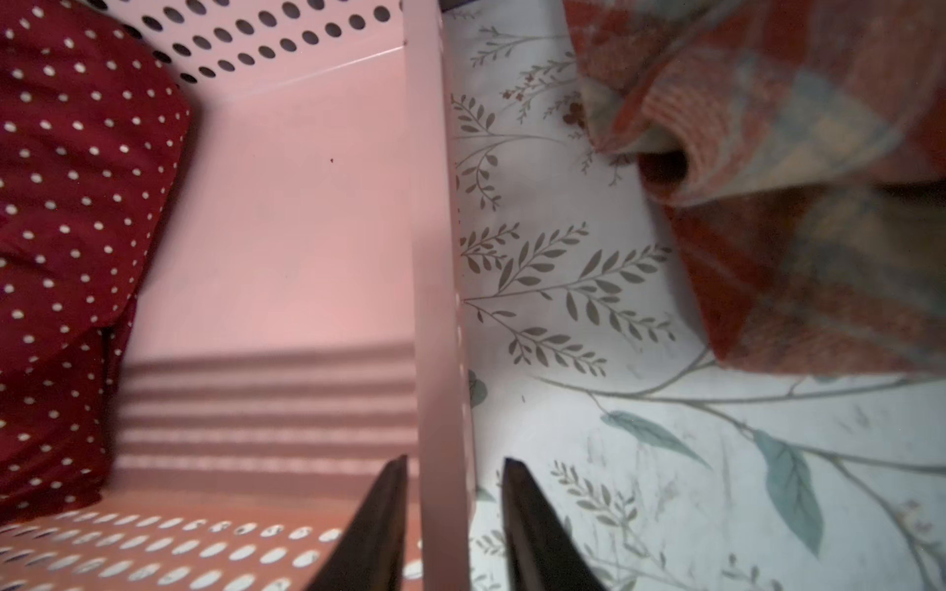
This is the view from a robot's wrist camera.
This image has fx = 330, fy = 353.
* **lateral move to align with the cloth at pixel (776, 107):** Right 8 cm.
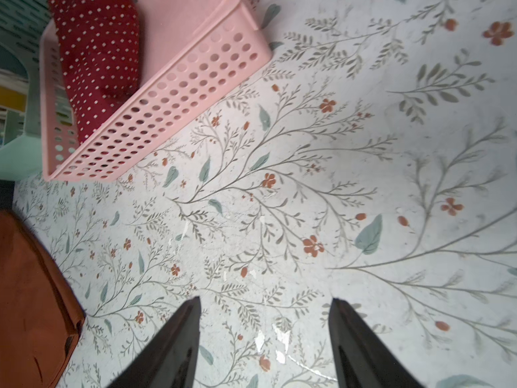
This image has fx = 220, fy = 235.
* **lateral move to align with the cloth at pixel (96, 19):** Left 26 cm.
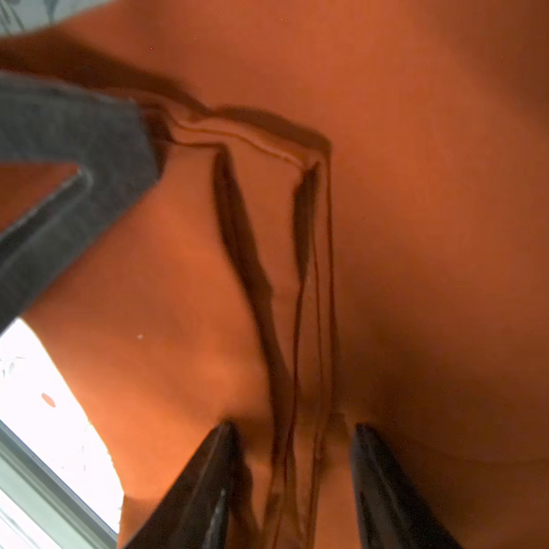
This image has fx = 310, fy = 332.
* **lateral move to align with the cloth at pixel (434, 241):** Right 3 cm.
